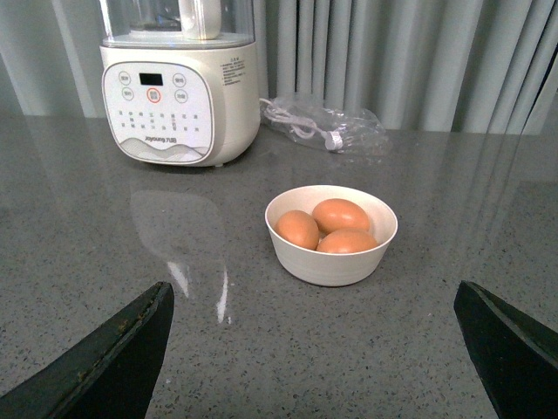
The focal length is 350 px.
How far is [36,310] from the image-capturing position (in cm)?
27.6

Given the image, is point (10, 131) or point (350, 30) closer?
point (350, 30)

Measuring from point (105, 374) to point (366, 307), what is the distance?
0.794 feet

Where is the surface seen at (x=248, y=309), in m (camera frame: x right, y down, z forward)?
(-0.025, 0.076, 0.278)

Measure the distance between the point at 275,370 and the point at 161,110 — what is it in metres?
0.348

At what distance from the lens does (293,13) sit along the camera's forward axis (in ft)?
1.992

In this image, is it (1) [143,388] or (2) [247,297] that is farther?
(2) [247,297]

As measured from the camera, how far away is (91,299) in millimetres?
286

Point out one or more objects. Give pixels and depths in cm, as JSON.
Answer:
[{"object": "white bowl", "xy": [332, 253], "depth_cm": 26.7}]

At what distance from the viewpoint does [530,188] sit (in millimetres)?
471

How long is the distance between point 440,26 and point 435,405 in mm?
643

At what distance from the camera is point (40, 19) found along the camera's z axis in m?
0.675

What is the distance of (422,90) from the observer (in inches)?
26.87

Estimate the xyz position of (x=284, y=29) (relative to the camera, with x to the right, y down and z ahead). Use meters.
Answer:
(0.009, -0.333, 0.623)

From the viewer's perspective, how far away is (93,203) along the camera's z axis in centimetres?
42.8

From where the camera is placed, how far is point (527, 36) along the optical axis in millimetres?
591

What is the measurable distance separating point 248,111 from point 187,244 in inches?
9.32

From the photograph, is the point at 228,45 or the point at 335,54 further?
the point at 335,54
